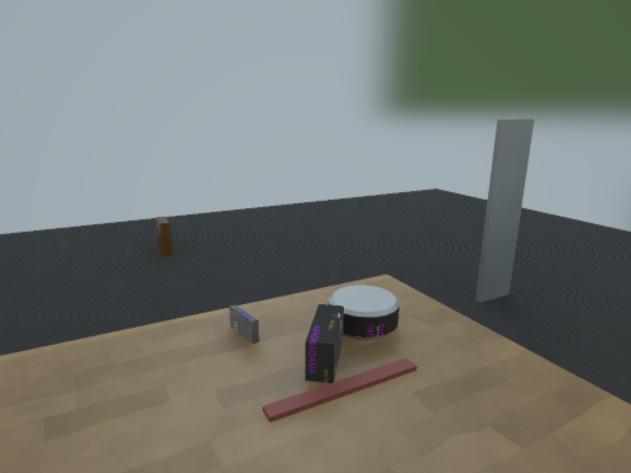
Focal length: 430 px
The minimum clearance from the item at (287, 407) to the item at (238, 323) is 4 inches.
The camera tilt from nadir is 74°.
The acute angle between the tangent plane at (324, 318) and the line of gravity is 90°.
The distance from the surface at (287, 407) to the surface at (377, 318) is 6 inches.
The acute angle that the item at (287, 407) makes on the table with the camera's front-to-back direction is 62°.
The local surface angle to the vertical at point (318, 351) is 0°.
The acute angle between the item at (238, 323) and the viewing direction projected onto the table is 40°.
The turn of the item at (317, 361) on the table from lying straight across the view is 80°.
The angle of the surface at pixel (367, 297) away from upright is 90°.
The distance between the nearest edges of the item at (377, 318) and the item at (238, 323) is 3 inches.
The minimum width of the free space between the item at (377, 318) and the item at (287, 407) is 2 inches.
